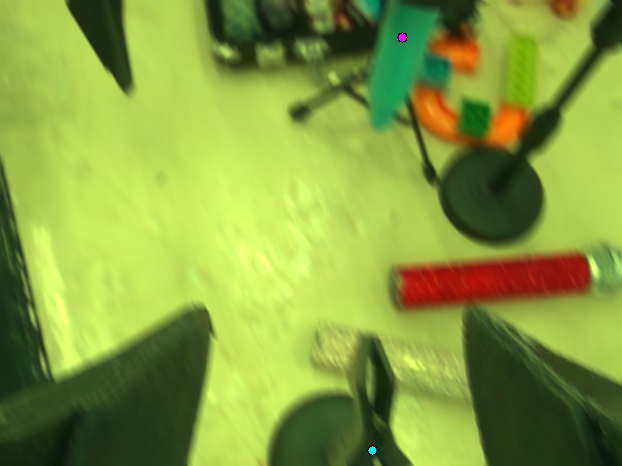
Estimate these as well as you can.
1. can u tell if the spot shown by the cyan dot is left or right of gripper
right
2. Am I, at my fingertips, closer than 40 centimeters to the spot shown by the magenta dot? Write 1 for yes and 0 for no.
1
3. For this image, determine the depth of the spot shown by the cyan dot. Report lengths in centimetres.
22.4
